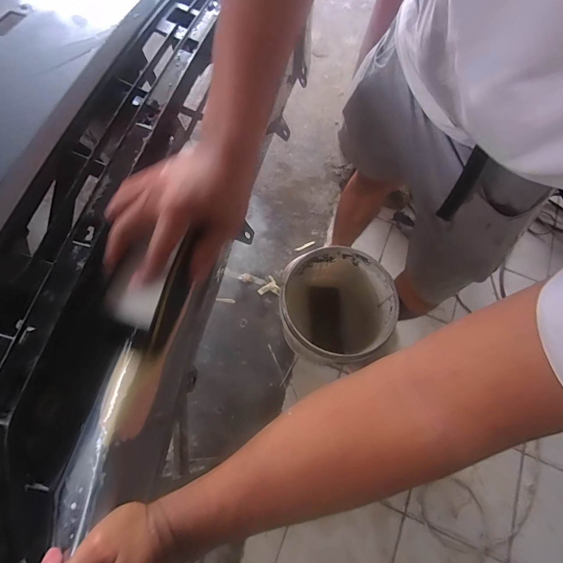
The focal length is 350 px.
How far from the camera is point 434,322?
4.184 feet

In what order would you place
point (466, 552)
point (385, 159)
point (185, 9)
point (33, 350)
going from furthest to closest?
point (466, 552), point (385, 159), point (185, 9), point (33, 350)

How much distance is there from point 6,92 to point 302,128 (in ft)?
4.53

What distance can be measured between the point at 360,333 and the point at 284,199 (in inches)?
24.69

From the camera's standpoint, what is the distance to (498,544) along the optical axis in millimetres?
1048

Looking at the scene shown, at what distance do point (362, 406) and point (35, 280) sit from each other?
0.34m

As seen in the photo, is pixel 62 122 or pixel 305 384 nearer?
pixel 62 122

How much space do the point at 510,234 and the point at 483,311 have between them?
1.305 ft

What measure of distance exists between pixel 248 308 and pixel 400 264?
60.2 centimetres

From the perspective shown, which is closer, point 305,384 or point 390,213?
point 305,384

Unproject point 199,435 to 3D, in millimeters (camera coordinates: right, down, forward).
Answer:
(-252, 467, 1090)

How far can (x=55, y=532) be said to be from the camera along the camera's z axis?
0.30 metres

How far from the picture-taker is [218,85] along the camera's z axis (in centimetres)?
30.4

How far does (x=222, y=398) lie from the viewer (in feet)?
3.76

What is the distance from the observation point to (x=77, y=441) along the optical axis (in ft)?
1.05

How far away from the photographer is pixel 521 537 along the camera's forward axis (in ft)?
3.58

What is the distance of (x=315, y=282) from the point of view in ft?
3.89

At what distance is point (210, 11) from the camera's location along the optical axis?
53.9cm

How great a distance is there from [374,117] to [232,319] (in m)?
0.79

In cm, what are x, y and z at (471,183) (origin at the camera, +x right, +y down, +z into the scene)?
(28.4, -14.7, 53.3)

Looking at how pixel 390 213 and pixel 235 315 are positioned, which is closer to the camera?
pixel 235 315

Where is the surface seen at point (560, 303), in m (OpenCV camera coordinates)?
(0.148, 0.011, 0.193)

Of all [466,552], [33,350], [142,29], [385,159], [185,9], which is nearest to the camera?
[33,350]
